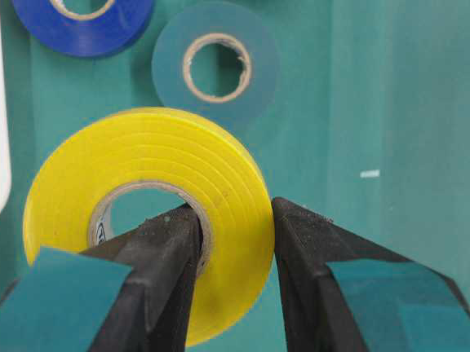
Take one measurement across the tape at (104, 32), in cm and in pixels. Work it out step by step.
Physical size ≈ 6.2 cm
Edges: (26, 28), (144, 28)
Apparent size = 144 - 26 = 118 px
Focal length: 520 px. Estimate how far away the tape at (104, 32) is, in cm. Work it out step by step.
Distance from the camera = focal length · physical size / apparent size = 520 · 6.2 / 118 = 27.3 cm
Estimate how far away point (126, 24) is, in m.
0.275
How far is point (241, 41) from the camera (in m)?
0.285
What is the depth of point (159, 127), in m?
0.139
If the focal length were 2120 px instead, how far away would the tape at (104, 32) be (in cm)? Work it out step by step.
Distance from the camera = focal length · physical size / apparent size = 2120 · 6.2 / 118 = 111.4 cm
